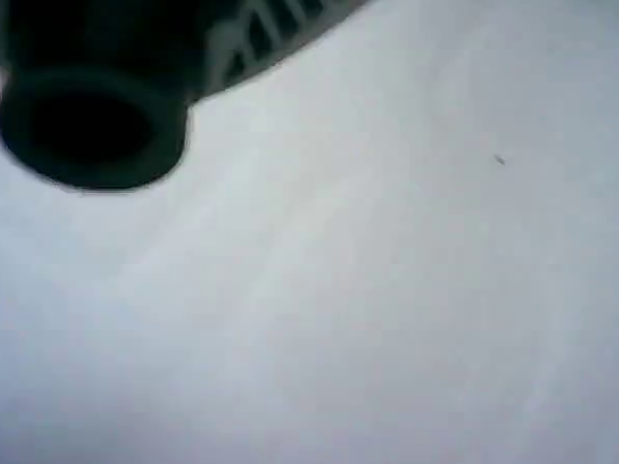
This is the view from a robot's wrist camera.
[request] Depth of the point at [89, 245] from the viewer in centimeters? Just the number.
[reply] 21.4
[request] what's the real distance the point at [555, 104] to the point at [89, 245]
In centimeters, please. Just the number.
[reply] 21.0
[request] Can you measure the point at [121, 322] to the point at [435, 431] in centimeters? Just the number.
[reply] 17.1
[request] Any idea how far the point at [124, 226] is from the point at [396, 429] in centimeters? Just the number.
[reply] 17.3
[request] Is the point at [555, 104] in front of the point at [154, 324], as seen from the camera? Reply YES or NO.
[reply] YES
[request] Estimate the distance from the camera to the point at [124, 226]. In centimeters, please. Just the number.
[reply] 21.0
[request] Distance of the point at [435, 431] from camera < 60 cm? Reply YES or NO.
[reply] YES
